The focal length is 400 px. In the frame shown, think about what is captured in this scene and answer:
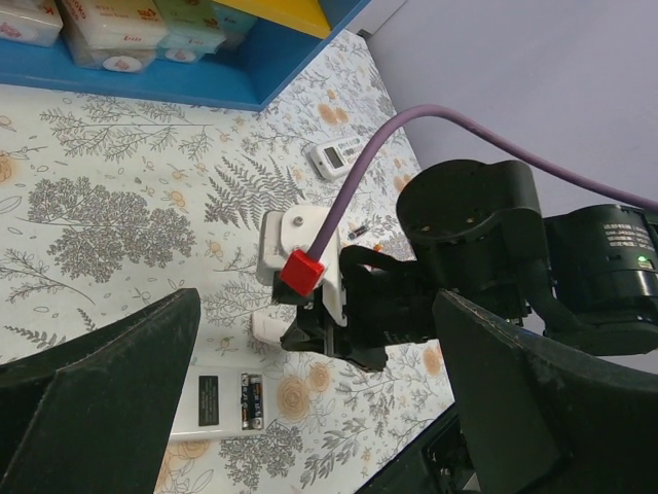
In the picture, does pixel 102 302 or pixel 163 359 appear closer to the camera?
pixel 163 359

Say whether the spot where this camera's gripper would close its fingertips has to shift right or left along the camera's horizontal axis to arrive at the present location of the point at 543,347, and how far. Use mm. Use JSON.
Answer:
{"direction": "right", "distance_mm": 52}

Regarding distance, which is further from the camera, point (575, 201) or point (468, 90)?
point (468, 90)

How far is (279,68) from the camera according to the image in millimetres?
472

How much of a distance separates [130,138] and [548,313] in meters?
0.365

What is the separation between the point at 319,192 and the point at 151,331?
444 mm

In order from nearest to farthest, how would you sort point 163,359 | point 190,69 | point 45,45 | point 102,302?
point 163,359 → point 102,302 → point 45,45 → point 190,69

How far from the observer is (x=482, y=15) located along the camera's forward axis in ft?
2.450

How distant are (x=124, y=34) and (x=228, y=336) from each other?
0.900ft

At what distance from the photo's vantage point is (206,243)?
15.17 inches

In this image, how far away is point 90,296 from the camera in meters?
0.297

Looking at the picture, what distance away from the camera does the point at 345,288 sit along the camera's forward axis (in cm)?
28.2

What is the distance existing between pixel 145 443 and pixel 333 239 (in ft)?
0.568

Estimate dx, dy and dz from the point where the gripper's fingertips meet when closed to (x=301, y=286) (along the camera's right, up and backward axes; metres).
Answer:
(-0.009, -0.001, -0.066)

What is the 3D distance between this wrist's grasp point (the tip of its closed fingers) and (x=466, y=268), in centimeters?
10.6

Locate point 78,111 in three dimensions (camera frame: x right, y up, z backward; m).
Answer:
(-0.210, 0.120, -0.346)

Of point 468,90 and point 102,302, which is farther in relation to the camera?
point 468,90

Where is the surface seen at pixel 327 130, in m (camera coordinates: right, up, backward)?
(0.010, 0.183, -0.614)

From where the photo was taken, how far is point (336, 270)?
10.09 inches

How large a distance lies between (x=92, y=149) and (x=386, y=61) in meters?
0.725

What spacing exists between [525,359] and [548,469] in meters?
0.021

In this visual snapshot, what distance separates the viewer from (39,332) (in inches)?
10.50

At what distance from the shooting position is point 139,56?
368 mm

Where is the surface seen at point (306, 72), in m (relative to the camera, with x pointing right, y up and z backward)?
(-0.022, 0.283, -0.638)

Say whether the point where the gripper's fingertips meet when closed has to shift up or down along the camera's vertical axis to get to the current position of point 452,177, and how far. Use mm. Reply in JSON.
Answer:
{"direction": "up", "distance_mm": 57}

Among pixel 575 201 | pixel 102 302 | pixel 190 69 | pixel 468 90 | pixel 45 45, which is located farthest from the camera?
pixel 468 90

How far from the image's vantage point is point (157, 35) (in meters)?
0.361
